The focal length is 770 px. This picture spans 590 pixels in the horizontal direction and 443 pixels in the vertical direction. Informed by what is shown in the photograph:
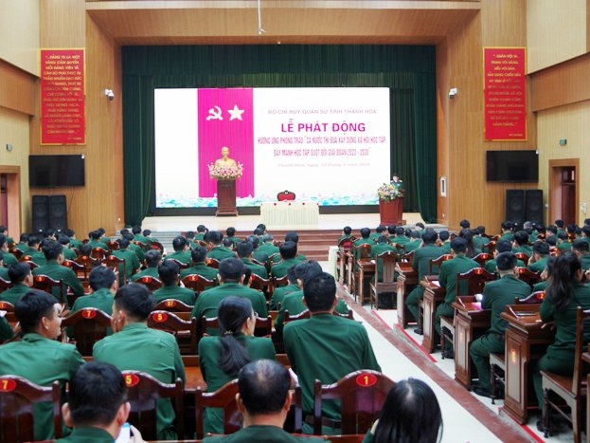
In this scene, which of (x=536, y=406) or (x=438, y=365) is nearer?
(x=536, y=406)

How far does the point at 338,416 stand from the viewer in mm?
3371

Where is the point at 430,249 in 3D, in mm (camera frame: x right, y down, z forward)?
(1379, 280, 7950)

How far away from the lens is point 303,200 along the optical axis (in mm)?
19351

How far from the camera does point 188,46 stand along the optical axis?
18.4 metres

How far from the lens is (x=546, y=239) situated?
960 cm

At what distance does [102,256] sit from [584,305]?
612 centimetres

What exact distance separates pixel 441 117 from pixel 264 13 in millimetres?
5236

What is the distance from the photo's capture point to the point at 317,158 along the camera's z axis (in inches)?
759

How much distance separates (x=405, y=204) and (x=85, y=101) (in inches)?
337

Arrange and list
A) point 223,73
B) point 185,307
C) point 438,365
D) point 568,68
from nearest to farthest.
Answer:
point 185,307
point 438,365
point 568,68
point 223,73

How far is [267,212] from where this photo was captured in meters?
16.9

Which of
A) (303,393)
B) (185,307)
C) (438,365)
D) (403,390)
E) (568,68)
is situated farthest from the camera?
(568,68)

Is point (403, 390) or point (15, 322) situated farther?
point (15, 322)

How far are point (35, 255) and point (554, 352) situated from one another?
5757 millimetres

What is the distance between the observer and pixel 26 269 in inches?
209

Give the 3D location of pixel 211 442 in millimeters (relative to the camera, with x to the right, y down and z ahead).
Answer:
(-244, 646, 2260)

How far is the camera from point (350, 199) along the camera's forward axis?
64.1 ft

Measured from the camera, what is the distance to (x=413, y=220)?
1880 centimetres

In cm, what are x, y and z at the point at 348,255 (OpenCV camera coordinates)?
(78, 50, 1149)

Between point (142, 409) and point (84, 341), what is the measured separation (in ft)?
5.29

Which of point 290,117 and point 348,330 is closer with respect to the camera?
point 348,330

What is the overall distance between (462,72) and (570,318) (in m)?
13.0
